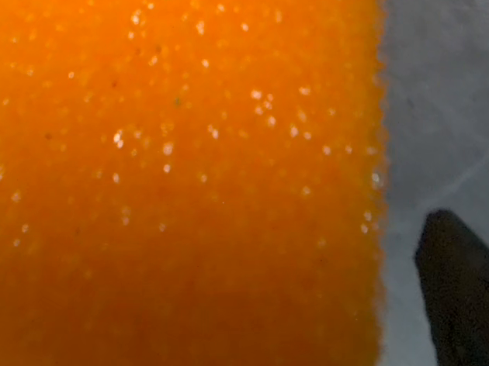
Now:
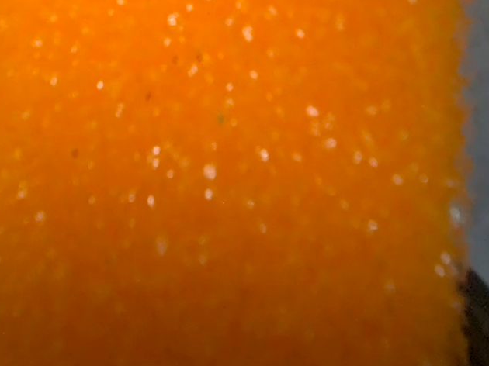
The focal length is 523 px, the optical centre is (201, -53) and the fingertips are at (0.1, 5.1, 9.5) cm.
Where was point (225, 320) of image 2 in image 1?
[182, 281]
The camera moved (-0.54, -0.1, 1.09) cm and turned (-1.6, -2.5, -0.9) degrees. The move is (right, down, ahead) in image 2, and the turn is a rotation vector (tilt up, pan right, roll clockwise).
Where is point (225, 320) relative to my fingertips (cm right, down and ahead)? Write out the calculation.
Match in image 1: (182, 281)
Lens distortion: small
Corrected for the turn = (182, 281) rotated by (1.6, 2.5, 0.9) degrees = (200, 260)
Disparity in y = 260 − 320 = -60 px
Pixels from centre = 260 − (-53) = 313 px
Depth = (focal length × move down − pixels from centre × move ahead) ÷ disparity = (523 × (-0.1) − 313 × 1.09) ÷ (-60) = (-52.3 − 341.17) ÷ (-60) = -393.47 ÷ (-60) = 6.6 cm
Right of the camera ≈ 0.3 cm
Down from the camera ≈ 4.4 cm
Offset = (right, down, depth) − fingertips = (0.3, 4.4, 6.6) − (0.1, 5.1, 9.5) = (0.2, -0.7, -2.9) cm
Between the fingers? no
